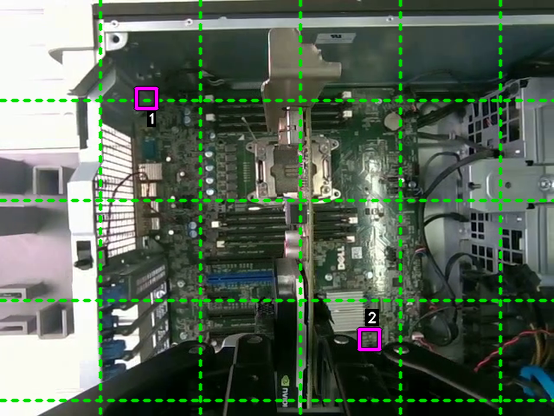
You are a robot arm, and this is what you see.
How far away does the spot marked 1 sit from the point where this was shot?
12.4 in, roughly.

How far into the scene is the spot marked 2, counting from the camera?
It's 15.1 in away.

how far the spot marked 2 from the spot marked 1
Close to 13.5 in.

